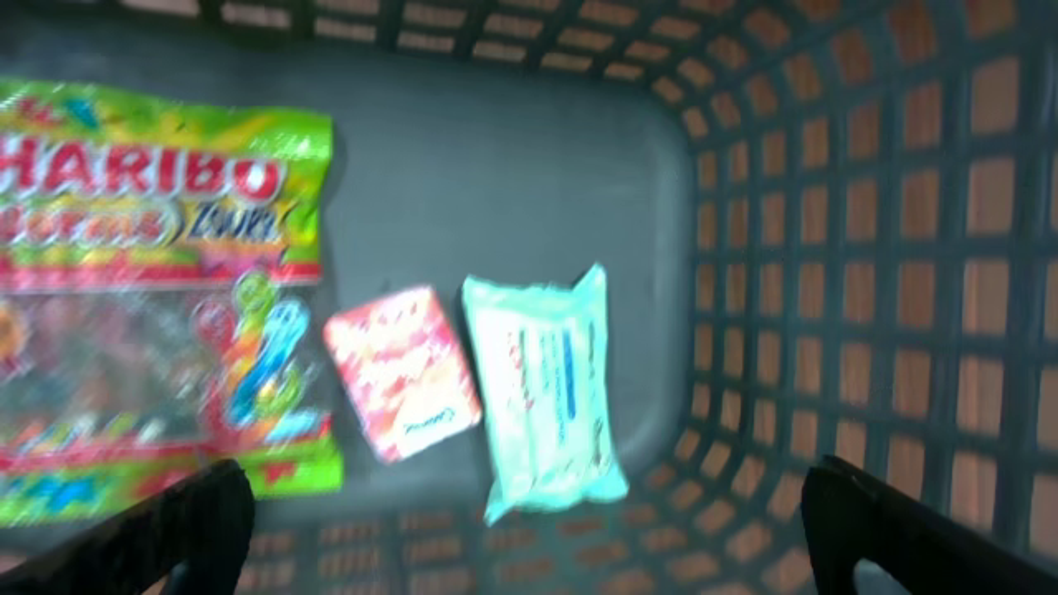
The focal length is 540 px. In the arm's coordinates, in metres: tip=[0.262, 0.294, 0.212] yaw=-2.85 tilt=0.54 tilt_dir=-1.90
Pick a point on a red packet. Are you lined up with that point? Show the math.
Red packet: pixel (390, 341)
Going straight down, the gripper lands at: (411, 358)
Error right in the image ≈ -0.010 m
Error up in the image ≈ 0.009 m
Image right, in the arm's axes = (cos(yaw), sin(yaw)) = (cos(-2.85), sin(-2.85)) = (-0.958, -0.287)
Image up, in the arm's axes = (-sin(yaw), cos(yaw)) = (0.287, -0.958)
Move = error right × image right + error up × image up = -0.010 × (-0.958, -0.287) + 0.009 × (0.287, -0.958) = (0.012, -0.006) m
Goal = tip + move = (0.262, 0.294) + (0.012, -0.006) = (0.274, 0.288) m
Distance to move = √(0.012² + (-0.006)²) = 0.013 m
Lined up (within 0.02 m)? 0.013 < 0.02, so yes
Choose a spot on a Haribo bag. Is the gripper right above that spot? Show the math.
Haribo bag: pixel (159, 190)
Going straight down, the gripper lands at: (411, 358)
Error right in the image ≈ -0.103 m
Error up in the image ≈ 0.073 m
Image right, in the arm's axes = (cos(yaw), sin(yaw)) = (cos(-2.85), sin(-2.85)) = (-0.958, -0.287)
Image up, in the arm's axes = (-sin(yaw), cos(yaw)) = (0.287, -0.958)
Move = error right × image right + error up × image up = -0.103 × (-0.958, -0.287) + 0.073 × (0.287, -0.958) = (0.120, -0.040) m
Goal = tip + move = (0.262, 0.294) + (0.120, -0.040) = (0.382, 0.254) m
Distance to move = √(0.120² + (-0.040)²) = 0.126 m
Lined up (within 0.02 m)? 0.126 ≥ 0.02, so no
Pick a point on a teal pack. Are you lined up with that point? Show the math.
Teal pack: pixel (538, 324)
Going straight down, the gripper lands at: (411, 358)
Error right in the image ≈ 0.063 m
Error up in the image ≈ 0.016 m
Image right, in the arm's axes = (cos(yaw), sin(yaw)) = (cos(-2.85), sin(-2.85)) = (-0.958, -0.287)
Image up, in the arm's axes = (-sin(yaw), cos(yaw)) = (0.287, -0.958)
Move = error right × image right + error up × image up = 0.063 × (-0.958, -0.287) + 0.016 × (0.287, -0.958) = (-0.056, -0.033) m
Goal = tip + move = (0.262, 0.294) + (-0.056, -0.033) = (0.206, 0.261) m
Distance to move = √((-0.056)² + (-0.033)²) = 0.065 m
Lined up (within 0.02 m)? 0.065 ≥ 0.02, so no
